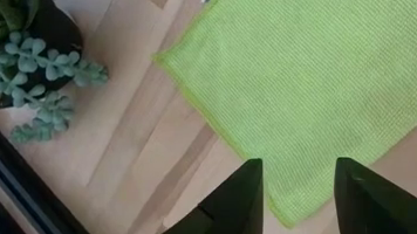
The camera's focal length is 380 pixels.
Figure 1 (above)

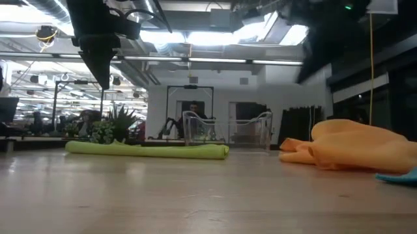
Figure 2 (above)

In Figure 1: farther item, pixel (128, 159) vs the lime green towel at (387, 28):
pixel (128, 159)
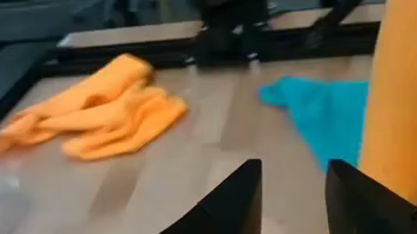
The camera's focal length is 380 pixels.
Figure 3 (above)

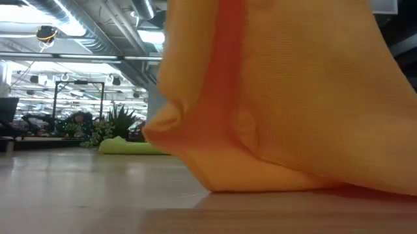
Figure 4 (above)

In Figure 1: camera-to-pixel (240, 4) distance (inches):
10
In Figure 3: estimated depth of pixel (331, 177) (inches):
4
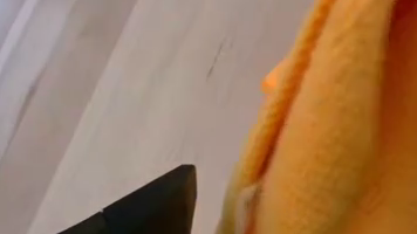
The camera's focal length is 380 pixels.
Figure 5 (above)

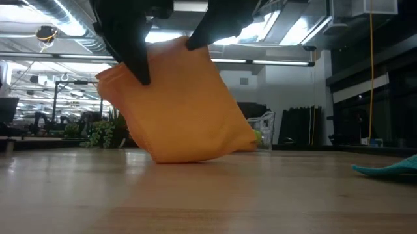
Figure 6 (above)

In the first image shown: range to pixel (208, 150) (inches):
11
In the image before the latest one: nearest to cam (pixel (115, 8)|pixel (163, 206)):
pixel (163, 206)
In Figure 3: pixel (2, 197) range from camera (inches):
21
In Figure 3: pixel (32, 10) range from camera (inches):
138
